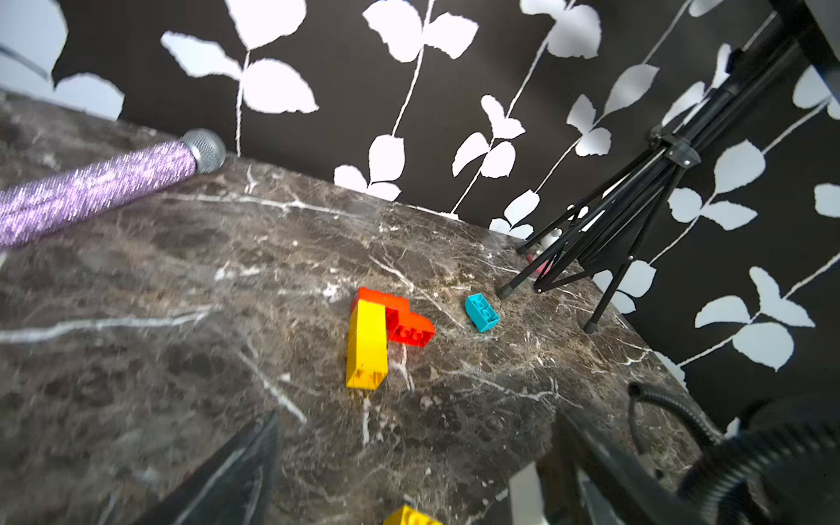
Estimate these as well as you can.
Q: is the yellow brick at (369, 332) left or right of the microphone in this picture?
A: Right
Q: which way does the yellow brick at (369, 332) move in the image to get to the microphone, up or down?
A: Up
